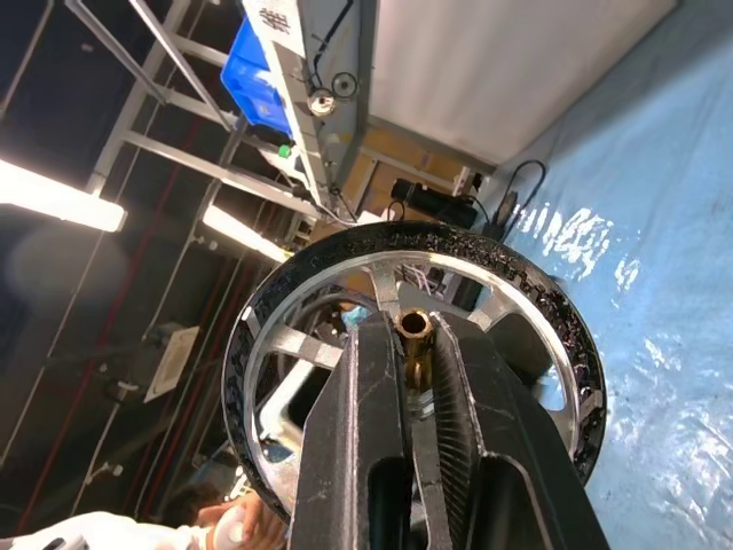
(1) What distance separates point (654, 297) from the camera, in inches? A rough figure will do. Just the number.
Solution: 16
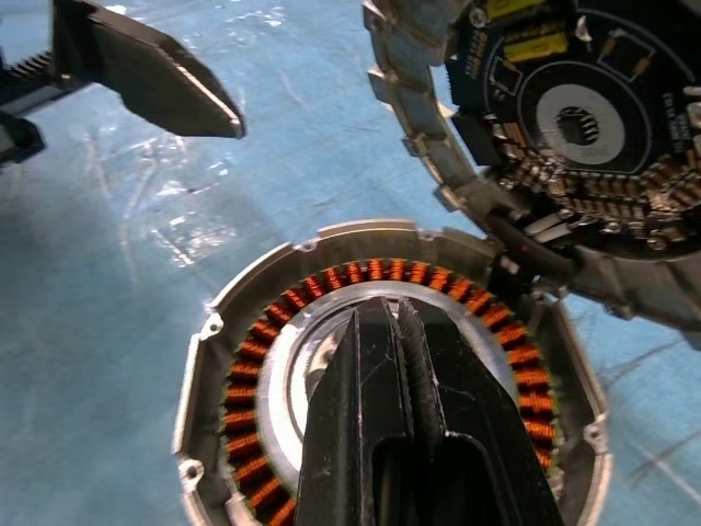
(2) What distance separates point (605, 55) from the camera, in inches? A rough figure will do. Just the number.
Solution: 3
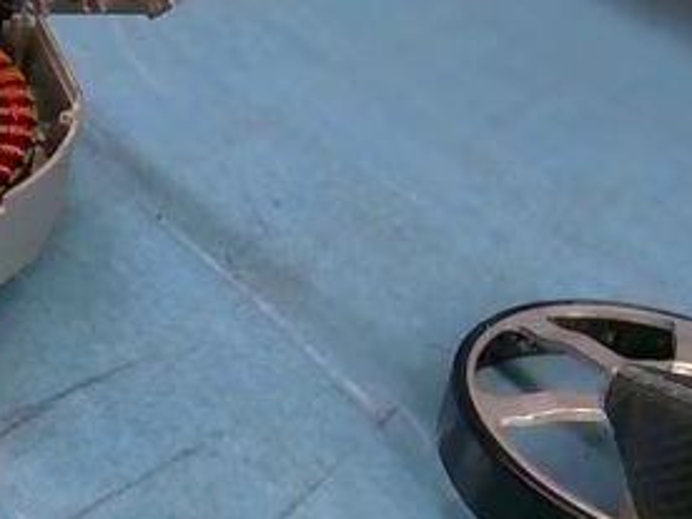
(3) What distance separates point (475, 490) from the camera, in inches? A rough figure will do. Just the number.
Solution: 7
